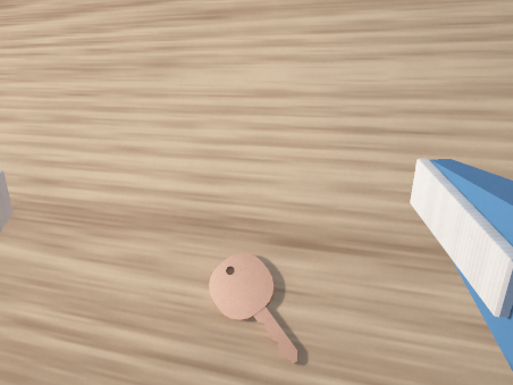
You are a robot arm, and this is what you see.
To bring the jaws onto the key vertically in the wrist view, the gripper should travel 9.5 cm down.
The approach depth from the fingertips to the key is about 7.1 cm.
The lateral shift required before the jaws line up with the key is 1.8 cm to the right.
